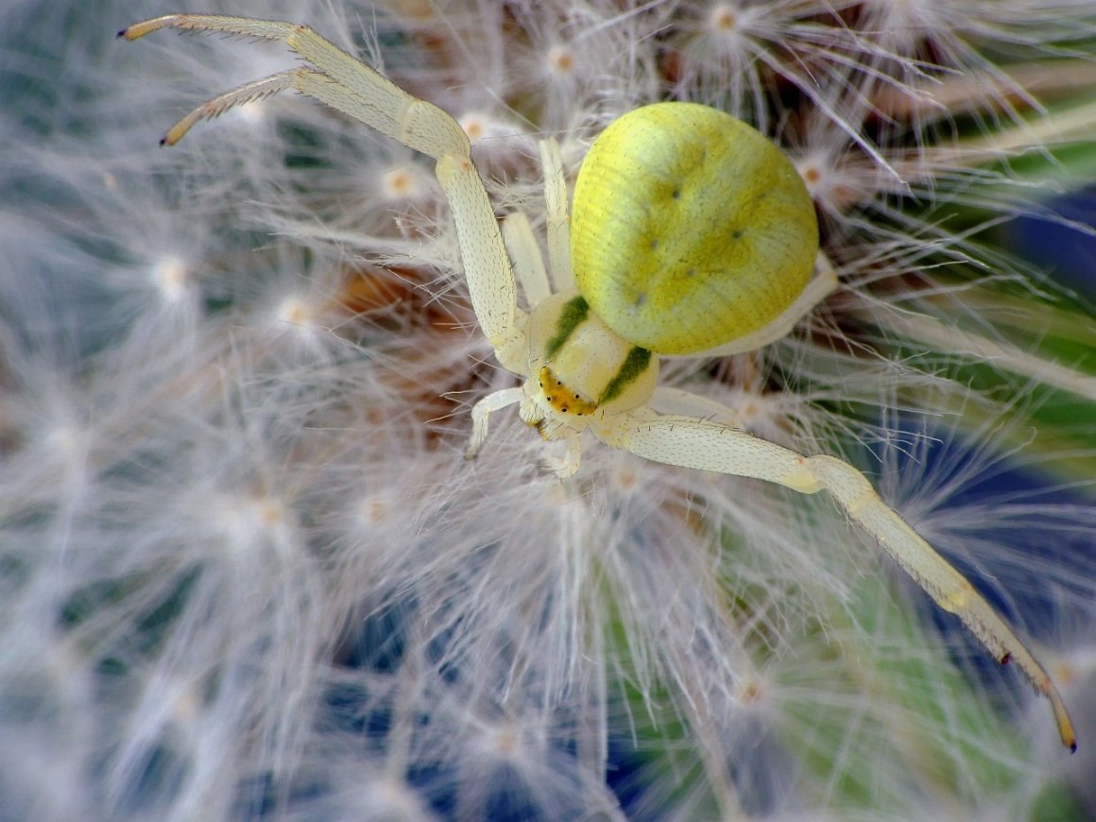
Based on the photo, the length of the white crab spider at x=632, y=290 is estimated at 0.025 m.
In camera coordinates, the white crab spider at x=632, y=290 has a depth of 0.034 m.
